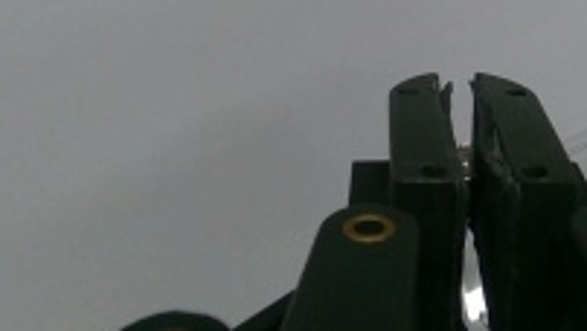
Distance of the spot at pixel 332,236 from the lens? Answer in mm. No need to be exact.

About 73 millimetres

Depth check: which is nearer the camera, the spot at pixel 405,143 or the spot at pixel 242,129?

The spot at pixel 405,143

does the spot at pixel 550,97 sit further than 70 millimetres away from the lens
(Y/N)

Y

